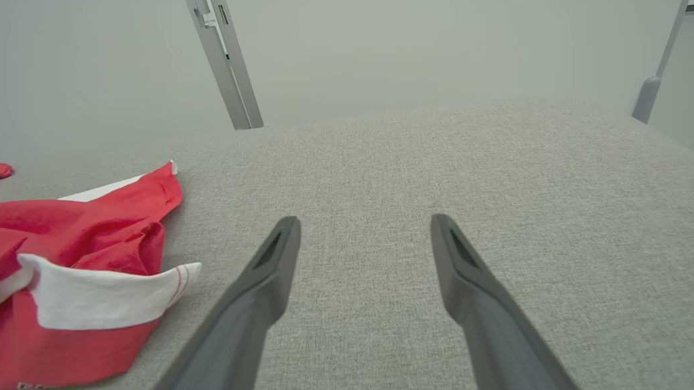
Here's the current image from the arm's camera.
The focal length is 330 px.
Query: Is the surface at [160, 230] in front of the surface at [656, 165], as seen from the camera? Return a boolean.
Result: True
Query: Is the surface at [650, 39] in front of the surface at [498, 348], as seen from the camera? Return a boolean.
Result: False
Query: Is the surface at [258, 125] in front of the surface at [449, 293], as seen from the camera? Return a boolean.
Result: False
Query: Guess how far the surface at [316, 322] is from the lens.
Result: 19.0 cm.
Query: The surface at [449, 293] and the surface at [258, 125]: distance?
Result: 78.6 cm.
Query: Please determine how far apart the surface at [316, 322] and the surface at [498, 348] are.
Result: 14.2 cm.
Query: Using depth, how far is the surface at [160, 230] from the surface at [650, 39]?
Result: 101.8 cm.
